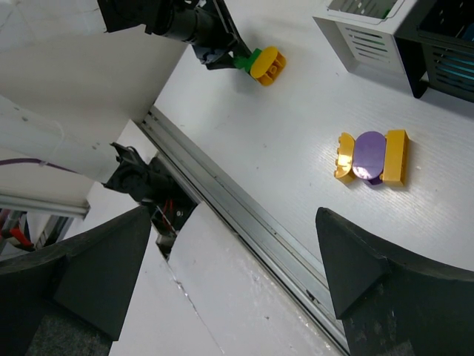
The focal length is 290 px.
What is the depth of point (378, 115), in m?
0.396
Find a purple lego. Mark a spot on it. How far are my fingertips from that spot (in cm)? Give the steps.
Where the fingertips would meet: pixel (232, 213), depth ≈ 14.9 cm
Purple lego: pixel (371, 144), depth ≈ 36.0 cm
Ahead = object depth - fingertip depth = 36.0 - 14.9 = 21.1 cm
Right of the fingertips ≈ 16.5 cm
Down from the fingertips ≈ -5.8 cm
Distance = sqrt(ahead^2 + right^2 + down^2) = sqrt(21.1^2 + 16.5^2 + (-5.8)^2) = 27.4 cm
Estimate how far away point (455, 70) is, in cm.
28.3
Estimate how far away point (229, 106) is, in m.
0.580
